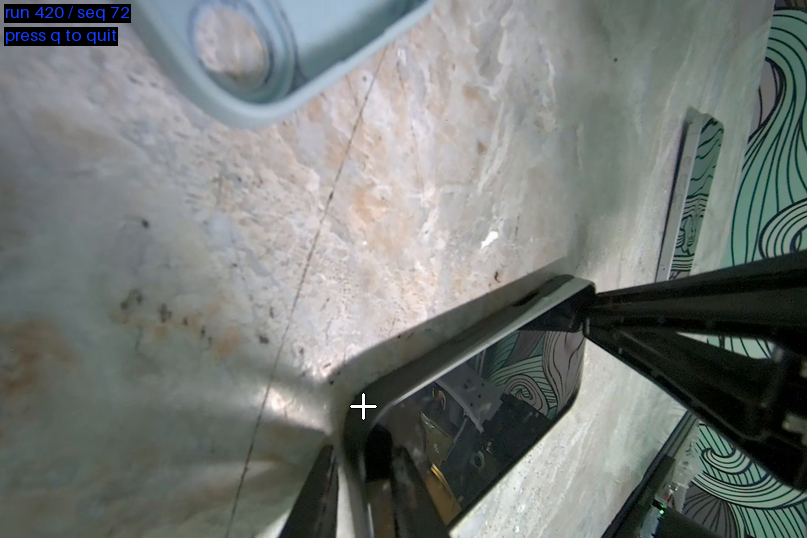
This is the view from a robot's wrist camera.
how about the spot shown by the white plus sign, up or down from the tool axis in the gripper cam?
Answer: up
